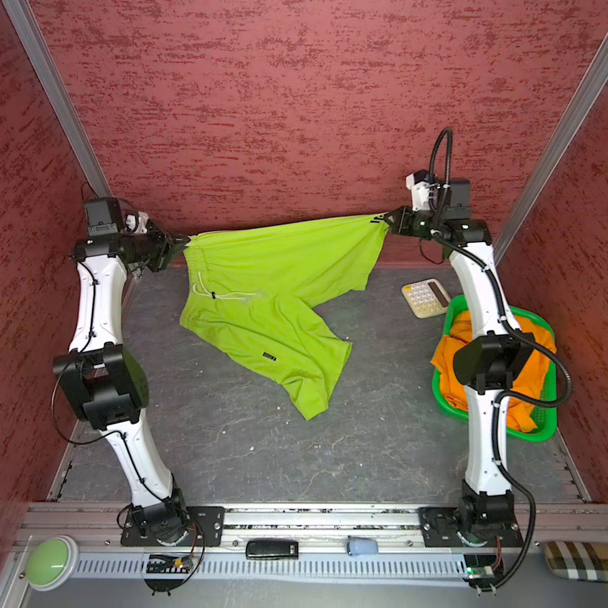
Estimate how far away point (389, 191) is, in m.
1.055
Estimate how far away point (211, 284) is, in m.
1.000
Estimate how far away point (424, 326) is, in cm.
110.4
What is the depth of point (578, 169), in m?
0.901
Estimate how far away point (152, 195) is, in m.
1.078
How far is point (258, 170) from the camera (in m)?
1.005
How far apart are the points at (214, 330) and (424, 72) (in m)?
0.817
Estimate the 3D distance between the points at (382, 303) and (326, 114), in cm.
56.9
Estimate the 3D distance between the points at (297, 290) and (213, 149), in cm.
43.4
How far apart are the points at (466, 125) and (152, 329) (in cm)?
100.9
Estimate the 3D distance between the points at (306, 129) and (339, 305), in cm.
50.5
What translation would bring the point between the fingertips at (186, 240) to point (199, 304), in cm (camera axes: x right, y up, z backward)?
-1.2, -15.4, -16.6
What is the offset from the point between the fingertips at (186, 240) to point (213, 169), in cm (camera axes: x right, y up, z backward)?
3.5, 21.5, -13.1
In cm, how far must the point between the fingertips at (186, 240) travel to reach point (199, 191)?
25.6
